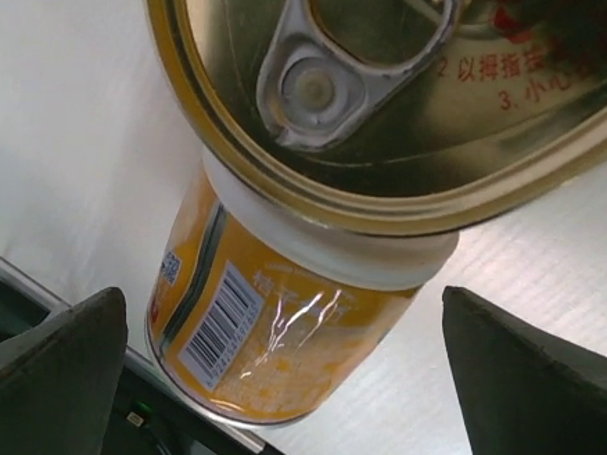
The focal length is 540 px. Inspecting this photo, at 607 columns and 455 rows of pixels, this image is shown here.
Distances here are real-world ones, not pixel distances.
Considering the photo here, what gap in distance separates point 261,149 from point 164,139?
11.4cm

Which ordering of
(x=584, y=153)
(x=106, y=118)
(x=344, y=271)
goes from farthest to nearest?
(x=106, y=118) → (x=344, y=271) → (x=584, y=153)

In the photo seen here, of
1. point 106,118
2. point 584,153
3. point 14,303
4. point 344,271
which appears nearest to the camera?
point 584,153

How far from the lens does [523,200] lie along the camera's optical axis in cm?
6.8

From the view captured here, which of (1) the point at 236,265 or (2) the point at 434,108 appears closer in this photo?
(2) the point at 434,108

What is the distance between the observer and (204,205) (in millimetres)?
124

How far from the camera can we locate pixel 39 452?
96 mm

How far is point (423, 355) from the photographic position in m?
0.20

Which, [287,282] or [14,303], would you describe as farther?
[14,303]

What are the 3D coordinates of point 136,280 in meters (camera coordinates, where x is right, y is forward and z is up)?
(-0.070, 0.224, -0.022)

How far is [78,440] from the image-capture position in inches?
4.48

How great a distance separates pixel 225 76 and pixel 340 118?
0.02m

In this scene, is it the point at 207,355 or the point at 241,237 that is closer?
the point at 241,237

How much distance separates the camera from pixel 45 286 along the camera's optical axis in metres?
0.24

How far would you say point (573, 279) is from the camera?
16.7cm

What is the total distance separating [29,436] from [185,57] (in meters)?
0.07

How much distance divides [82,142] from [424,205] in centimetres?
15.9

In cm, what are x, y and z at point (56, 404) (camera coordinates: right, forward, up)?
(-4.8, 10.3, -3.5)

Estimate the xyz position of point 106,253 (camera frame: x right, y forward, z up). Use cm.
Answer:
(-8.2, 22.1, -1.1)

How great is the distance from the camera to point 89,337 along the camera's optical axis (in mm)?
121

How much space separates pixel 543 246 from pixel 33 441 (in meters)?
0.14

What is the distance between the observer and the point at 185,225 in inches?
5.34

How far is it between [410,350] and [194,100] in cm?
14.7
